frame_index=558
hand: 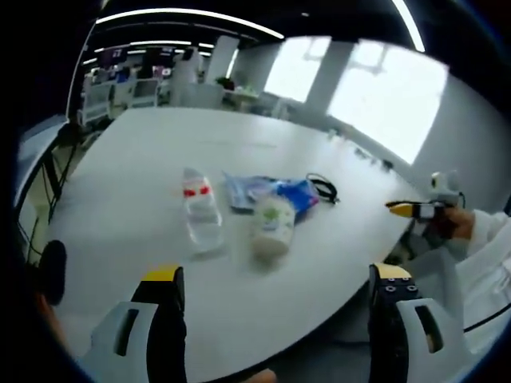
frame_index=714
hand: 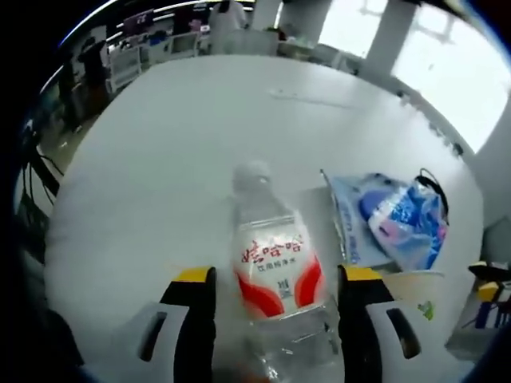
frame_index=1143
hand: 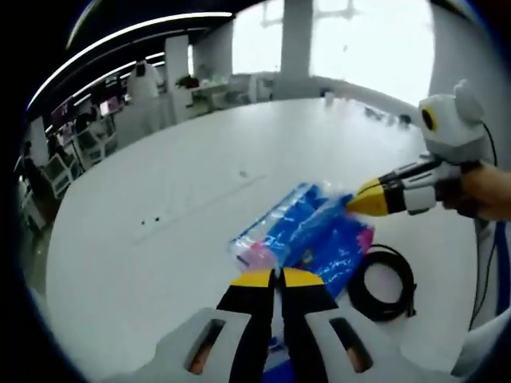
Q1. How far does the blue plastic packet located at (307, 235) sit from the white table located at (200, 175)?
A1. Roughly 292 mm

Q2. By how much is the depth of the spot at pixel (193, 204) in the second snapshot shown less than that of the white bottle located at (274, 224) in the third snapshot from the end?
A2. 88 mm

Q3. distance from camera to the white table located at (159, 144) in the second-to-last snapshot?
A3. Roughly 190 mm

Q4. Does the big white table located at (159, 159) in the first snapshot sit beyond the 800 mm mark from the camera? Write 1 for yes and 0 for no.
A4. 0

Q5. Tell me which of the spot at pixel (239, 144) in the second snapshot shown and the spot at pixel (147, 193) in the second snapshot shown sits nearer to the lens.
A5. The spot at pixel (147, 193) in the second snapshot shown

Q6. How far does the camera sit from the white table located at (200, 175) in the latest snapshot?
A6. Roughly 352 mm

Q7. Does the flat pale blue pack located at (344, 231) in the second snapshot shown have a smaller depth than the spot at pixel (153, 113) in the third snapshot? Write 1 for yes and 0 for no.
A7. 1

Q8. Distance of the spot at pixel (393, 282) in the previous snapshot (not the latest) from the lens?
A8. Roughly 98 mm

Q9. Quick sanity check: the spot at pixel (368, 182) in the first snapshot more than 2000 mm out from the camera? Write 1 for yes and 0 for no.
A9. 0

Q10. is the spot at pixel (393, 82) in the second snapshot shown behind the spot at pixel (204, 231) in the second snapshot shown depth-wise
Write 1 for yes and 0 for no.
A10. 1

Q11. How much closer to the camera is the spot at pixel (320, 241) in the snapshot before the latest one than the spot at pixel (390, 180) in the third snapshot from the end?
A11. 880 mm

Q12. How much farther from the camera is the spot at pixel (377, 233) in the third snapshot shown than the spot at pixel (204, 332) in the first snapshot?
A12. 110 mm

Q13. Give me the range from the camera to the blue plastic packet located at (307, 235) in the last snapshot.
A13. Roughly 146 mm

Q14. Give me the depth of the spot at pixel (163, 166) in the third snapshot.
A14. Roughly 387 mm

